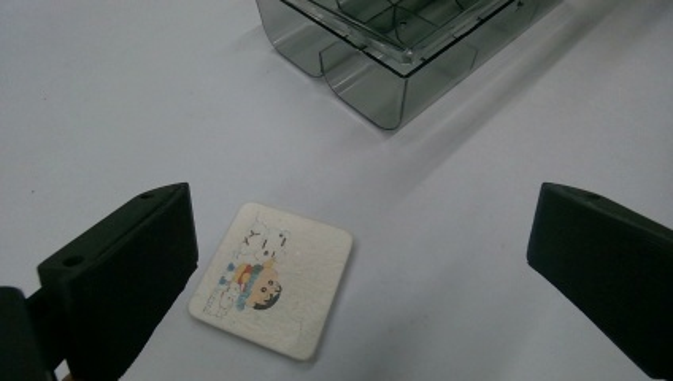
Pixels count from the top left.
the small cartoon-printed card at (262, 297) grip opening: 56 millimetres
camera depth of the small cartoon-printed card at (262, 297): 146 millimetres
